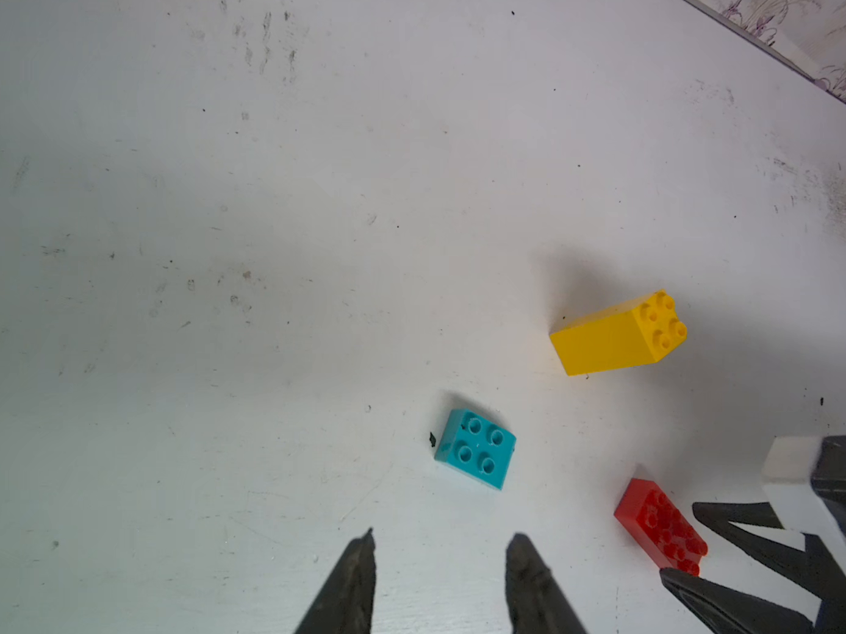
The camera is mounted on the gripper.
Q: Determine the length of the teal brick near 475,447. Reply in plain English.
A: close to 4.6 centimetres
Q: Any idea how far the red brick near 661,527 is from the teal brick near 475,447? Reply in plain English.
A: About 15.4 centimetres, straight-line.
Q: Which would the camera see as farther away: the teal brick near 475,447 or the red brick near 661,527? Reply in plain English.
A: the red brick
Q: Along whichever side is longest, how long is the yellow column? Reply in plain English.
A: I make the yellow column about 8.1 centimetres.
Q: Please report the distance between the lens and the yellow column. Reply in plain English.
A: Roughly 25.1 centimetres from the viewpoint.
